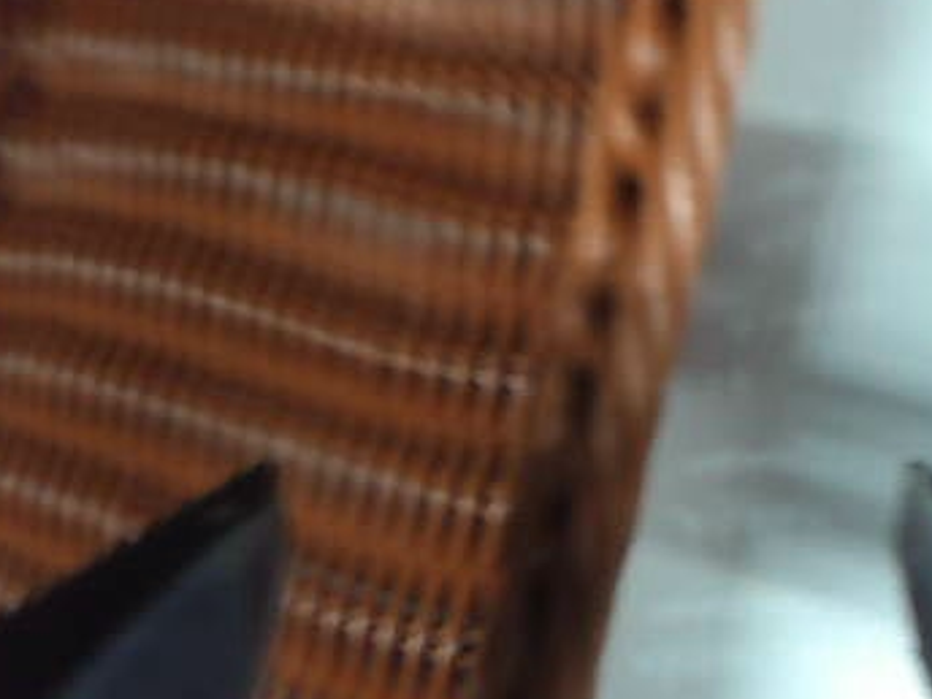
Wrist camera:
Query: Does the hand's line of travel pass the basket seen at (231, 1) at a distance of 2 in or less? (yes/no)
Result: no
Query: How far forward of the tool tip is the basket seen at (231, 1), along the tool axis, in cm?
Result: Looks like 11.1 cm.
